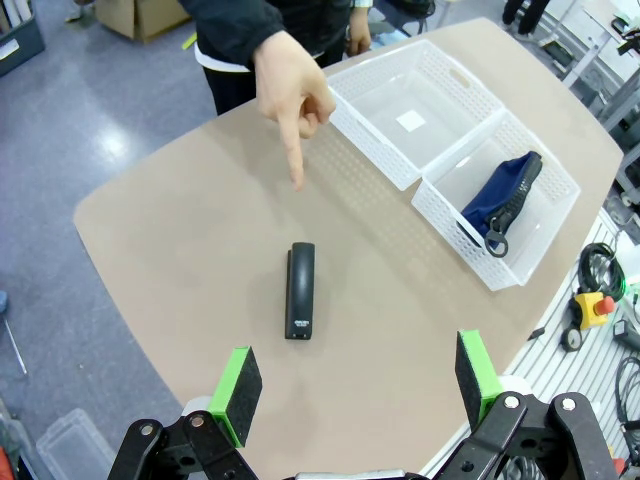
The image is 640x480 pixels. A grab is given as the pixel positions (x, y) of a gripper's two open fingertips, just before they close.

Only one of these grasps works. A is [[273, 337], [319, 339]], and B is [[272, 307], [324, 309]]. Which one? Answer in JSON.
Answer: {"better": "B", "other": "off_balance"}

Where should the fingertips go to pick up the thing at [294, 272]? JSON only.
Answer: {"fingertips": [[279, 292], [319, 294]]}

